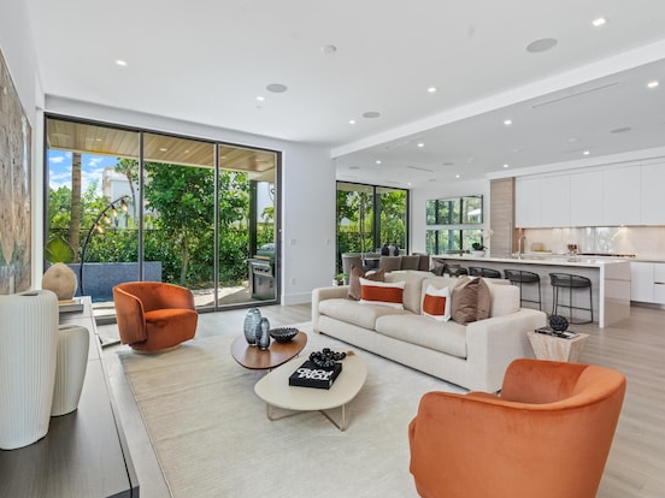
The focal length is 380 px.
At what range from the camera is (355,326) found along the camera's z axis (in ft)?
13.9

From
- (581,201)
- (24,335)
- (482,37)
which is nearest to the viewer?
(24,335)

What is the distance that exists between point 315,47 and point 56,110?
381 cm

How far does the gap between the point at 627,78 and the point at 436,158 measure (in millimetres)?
4255

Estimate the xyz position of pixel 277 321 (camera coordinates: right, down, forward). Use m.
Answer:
(-0.81, 1.09, 5.69)

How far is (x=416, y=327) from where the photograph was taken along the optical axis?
347 cm

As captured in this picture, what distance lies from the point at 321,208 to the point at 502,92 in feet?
13.0

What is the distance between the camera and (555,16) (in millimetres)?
2916

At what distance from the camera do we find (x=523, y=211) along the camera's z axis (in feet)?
29.9

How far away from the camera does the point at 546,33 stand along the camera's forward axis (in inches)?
124

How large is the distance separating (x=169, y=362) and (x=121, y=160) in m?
3.37

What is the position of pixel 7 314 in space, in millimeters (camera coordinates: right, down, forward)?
(-935, 190, 1131)

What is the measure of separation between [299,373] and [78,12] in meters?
3.36

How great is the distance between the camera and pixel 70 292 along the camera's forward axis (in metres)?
3.56

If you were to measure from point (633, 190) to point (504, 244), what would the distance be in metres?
2.97

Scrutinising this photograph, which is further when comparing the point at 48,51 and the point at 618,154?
the point at 618,154

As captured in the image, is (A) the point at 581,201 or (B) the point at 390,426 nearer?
(B) the point at 390,426

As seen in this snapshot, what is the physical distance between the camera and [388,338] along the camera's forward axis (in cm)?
376

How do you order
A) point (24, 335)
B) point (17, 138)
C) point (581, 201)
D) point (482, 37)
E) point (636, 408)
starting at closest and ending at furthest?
point (24, 335) < point (17, 138) < point (636, 408) < point (482, 37) < point (581, 201)

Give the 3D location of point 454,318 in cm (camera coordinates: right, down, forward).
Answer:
(118, 67, 356)

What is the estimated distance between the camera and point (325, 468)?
2.07 metres

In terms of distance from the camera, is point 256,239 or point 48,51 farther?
point 256,239

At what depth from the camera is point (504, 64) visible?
3.75 metres
